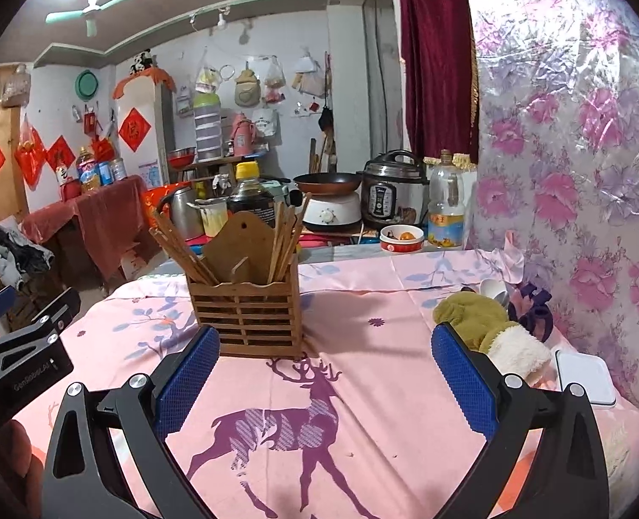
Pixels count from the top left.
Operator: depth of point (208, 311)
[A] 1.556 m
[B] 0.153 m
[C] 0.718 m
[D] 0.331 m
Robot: D
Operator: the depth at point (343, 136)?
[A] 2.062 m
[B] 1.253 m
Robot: A
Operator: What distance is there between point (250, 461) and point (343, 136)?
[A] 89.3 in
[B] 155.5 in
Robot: A
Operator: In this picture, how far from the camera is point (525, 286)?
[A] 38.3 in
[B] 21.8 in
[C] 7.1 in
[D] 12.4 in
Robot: D
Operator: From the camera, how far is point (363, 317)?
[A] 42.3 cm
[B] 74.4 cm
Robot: A
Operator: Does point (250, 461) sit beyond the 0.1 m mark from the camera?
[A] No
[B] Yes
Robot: B
